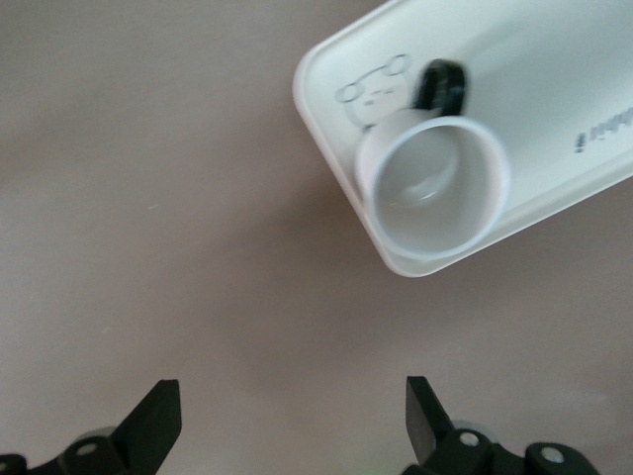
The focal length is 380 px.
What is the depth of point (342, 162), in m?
0.321
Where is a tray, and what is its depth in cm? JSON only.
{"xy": [548, 63], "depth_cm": 29.6}
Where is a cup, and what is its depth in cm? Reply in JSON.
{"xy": [431, 173], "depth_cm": 32.9}
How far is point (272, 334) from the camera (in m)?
0.394
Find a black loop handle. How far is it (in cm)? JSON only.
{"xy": [442, 88], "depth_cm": 23.8}
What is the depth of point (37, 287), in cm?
35.8
